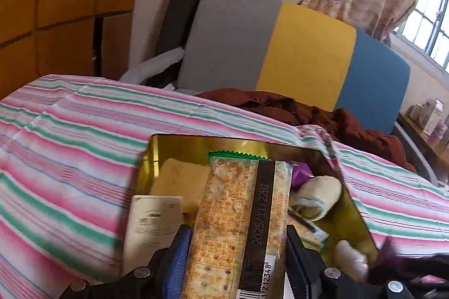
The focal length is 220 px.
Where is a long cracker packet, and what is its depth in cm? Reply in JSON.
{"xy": [232, 294], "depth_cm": 8.7}
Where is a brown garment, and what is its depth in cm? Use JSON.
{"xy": [345, 128], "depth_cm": 75.2}
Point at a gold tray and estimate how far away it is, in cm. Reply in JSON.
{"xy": [342, 223], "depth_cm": 28.8}
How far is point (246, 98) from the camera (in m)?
0.709
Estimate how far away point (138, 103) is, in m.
0.450
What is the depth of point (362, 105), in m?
0.922
